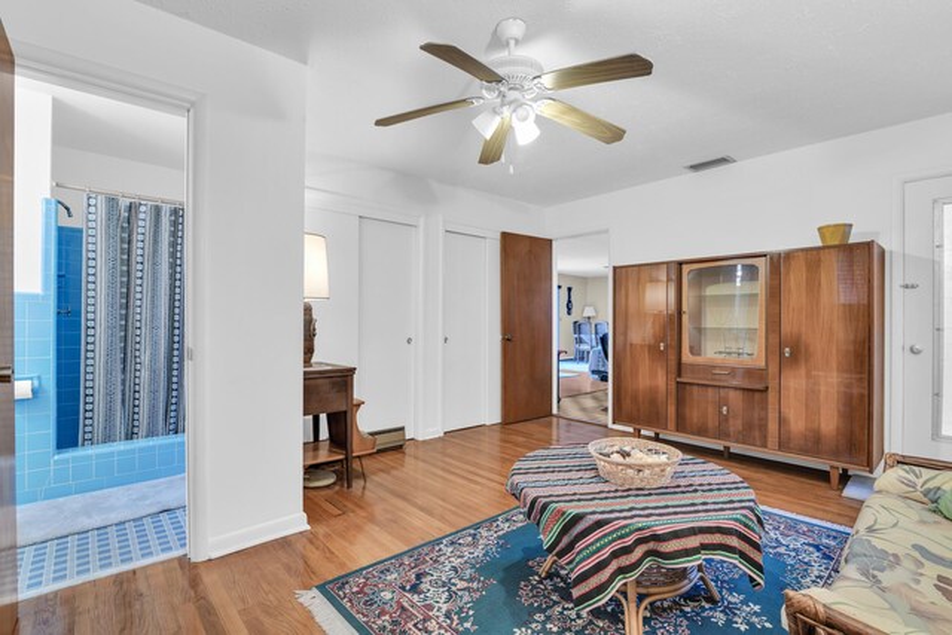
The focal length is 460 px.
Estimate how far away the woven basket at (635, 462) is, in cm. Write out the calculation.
Endpoints: (590, 454), (682, 454)
Physical span ≈ 34.0 cm
Apparent span = 682 - 590 = 92 px
Depth = focal length · physical span / apparent span = 460 · 34.0 / 92 = 170.0 cm
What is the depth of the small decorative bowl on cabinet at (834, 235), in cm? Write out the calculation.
Endpoints: (817, 232), (852, 228)
Physical span ≈ 23.6 cm
Apparent span = √((852 - 817)² + (232 - 228)²) = 35 px
Depth = focal length · physical span / apparent span = 460 · 23.6 / 35 = 310.2 cm
